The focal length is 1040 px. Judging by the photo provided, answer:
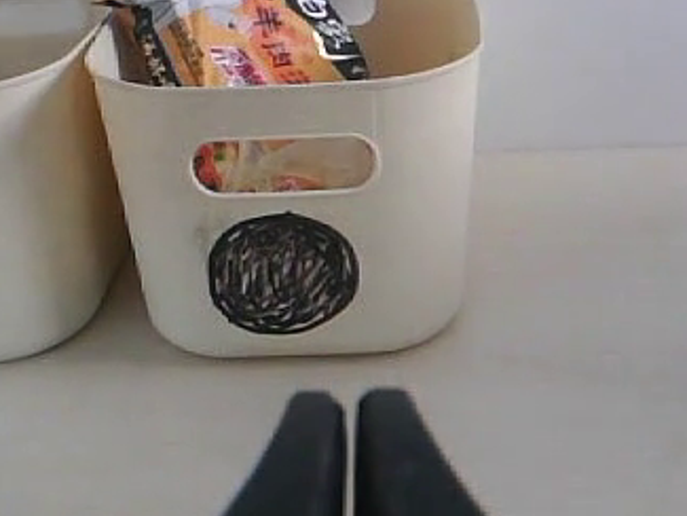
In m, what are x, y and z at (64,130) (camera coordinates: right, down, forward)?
(-0.128, -0.059, 0.477)

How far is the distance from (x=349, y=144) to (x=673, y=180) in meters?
0.284

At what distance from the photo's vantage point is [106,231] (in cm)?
54.3

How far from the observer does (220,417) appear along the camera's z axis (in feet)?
1.556

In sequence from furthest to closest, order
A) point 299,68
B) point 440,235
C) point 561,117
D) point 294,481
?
point 561,117
point 299,68
point 440,235
point 294,481

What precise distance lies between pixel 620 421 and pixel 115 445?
0.219m

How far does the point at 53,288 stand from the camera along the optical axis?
510 millimetres

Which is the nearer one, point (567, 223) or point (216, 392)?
point (216, 392)

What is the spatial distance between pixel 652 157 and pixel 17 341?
0.413 meters

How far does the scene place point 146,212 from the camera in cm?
47.2

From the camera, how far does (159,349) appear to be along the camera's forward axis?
52.3cm

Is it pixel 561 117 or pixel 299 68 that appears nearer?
pixel 299 68

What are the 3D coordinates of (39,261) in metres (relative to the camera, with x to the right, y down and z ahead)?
(-0.144, 0.001, 0.497)

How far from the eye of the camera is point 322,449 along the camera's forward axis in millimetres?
102

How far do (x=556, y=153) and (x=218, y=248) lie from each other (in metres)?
0.308

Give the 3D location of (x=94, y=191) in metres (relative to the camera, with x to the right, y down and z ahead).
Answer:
(-0.124, -0.033, 0.519)

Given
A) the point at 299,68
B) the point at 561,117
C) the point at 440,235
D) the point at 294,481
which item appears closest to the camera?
the point at 294,481

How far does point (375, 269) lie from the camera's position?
1.570ft

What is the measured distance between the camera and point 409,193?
45.9 centimetres

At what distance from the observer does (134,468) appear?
44.8cm

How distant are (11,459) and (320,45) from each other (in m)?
0.264

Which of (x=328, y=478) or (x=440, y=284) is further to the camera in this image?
(x=440, y=284)

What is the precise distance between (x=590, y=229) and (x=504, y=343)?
12.8 cm
